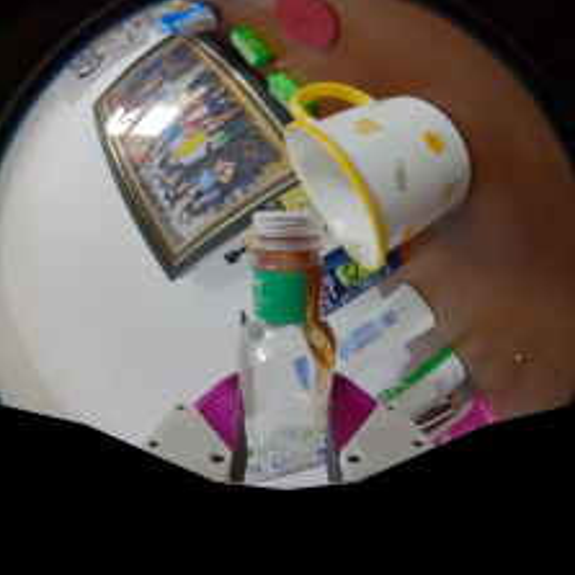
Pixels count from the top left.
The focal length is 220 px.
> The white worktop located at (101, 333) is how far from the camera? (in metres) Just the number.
0.476
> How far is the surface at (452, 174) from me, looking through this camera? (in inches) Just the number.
3.2
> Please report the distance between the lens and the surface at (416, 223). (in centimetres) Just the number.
9.9
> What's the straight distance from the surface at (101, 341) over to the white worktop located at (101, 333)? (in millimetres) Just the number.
30
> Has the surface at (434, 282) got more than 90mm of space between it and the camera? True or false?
True
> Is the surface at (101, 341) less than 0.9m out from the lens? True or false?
True
